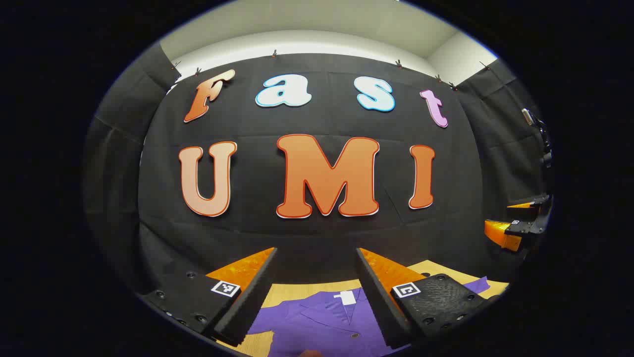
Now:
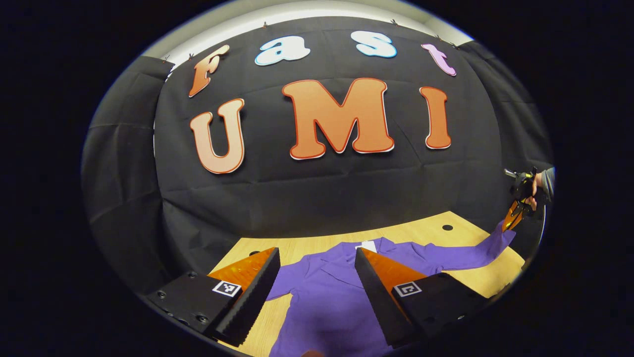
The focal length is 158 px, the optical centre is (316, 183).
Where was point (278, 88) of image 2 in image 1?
[273, 138]
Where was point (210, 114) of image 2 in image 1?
[200, 150]
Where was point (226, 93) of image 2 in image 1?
[220, 130]
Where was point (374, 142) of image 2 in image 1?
[359, 206]
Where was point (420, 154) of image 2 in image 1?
[402, 214]
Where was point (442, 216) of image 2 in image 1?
[419, 265]
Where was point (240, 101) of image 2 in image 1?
[233, 145]
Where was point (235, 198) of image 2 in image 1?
[214, 242]
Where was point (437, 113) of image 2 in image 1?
[423, 172]
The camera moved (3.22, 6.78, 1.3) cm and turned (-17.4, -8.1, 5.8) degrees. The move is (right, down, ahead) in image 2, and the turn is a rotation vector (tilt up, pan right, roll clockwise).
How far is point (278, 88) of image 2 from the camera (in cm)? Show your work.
Same point in image 1: (273, 138)
Lens distortion: too large to triangulate
Depth ≈ 49.4 cm
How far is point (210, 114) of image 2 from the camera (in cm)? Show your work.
Same point in image 1: (200, 150)
Lens distortion: too large to triangulate
Depth ≈ 53.3 cm
